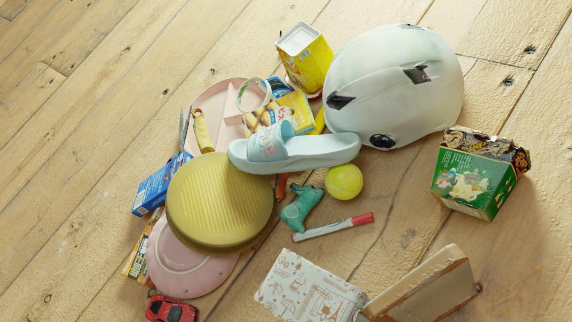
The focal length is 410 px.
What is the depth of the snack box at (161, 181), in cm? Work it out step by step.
Edges: (134, 201), (192, 157)
Actual size parallel to the image plane ≈ 15.4 cm
Size in the image = sqrt((192 - 134)^2 + (201 - 157)^2) = 73 px
Distance from the camera = focal length * actual size / size in the image = 410 * 15.4 / 73 = 86.5 cm
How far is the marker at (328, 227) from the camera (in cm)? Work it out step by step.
Edges: (291, 239), (373, 216)
Actual size parallel to the image plane ≈ 14.4 cm
Size in the image = sqrt((373 - 291)^2 + (239 - 216)^2) = 85 px
Distance from the camera = focal length * actual size / size in the image = 410 * 14.4 / 85 = 69.5 cm
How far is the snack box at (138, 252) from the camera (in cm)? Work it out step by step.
Edges: (160, 205), (148, 287)
Actual size parallel to the image plane ≈ 16.5 cm
Size in the image = sqrt((160 - 148)^2 + (287 - 205)^2) = 83 px
Distance from the camera = focal length * actual size / size in the image = 410 * 16.5 / 83 = 81.5 cm
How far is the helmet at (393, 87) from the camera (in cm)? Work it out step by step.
Edges: (322, 87), (464, 87)
Actual size parallel to the image plane ≈ 24.9 cm
Size in the image = 464 - 322 = 142 px
Distance from the camera = focal length * actual size / size in the image = 410 * 24.9 / 142 = 71.9 cm
